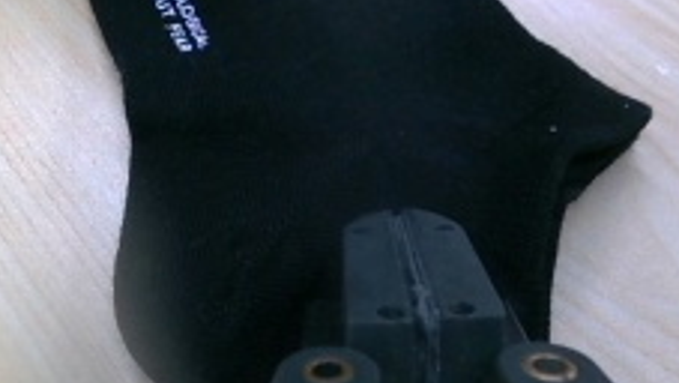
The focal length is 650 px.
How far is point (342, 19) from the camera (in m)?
0.140
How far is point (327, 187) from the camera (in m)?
0.111
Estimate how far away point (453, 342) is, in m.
0.071
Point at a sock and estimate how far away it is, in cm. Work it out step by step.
Pixel: (348, 91)
Opposite edges: (131, 149), (609, 86)
Span in the image = sqrt((609 - 131)^2 + (149 - 86)^2) = 482 px
Real span ≈ 9.5 cm
Distance from the camera = focal length * real span / span in the image = 650 * 9.5 / 482 = 12.8 cm
